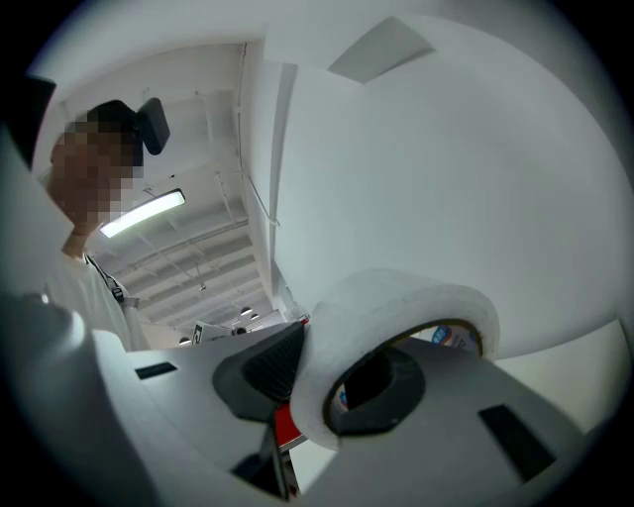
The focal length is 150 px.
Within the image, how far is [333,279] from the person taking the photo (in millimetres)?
972

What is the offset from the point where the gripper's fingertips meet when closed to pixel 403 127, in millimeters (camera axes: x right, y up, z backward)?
(248, 395, -201)

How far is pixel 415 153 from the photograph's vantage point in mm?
319

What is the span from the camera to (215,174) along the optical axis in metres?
1.829

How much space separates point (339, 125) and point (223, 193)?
2.326m

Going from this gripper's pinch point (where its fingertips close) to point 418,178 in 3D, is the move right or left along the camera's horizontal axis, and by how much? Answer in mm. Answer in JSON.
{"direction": "right", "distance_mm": 289}

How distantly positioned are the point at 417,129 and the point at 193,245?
4.074m

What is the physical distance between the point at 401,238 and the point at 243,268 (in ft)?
16.652

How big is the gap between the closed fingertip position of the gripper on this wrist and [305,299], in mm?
1703

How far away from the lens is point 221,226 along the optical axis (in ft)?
9.316

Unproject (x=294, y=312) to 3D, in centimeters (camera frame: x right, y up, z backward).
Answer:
(-28.0, -79.6, -184.9)

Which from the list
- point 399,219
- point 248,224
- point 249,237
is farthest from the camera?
point 249,237

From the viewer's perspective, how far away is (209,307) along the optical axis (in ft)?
16.762

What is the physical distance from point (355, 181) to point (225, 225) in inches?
124.28

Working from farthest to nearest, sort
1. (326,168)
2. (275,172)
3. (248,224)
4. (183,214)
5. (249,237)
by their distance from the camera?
(249,237) > (248,224) > (183,214) > (275,172) > (326,168)

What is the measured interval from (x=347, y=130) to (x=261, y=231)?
2027mm

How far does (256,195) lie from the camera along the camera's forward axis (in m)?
1.637

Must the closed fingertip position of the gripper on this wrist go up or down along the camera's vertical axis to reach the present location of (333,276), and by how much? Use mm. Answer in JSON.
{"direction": "down", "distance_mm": 114}

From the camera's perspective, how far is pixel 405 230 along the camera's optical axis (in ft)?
1.444

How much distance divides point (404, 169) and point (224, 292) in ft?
20.365

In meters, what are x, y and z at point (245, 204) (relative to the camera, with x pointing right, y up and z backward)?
(-1.353, 0.888, -2.628)

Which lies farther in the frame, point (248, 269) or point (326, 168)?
point (248, 269)

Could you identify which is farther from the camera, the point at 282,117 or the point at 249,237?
the point at 249,237

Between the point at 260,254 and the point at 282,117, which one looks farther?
the point at 260,254

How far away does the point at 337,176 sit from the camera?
24.09 inches

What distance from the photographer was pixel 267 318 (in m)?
7.197

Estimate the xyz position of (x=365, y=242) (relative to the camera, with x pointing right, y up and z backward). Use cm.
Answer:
(20.7, 3.8, -62.0)
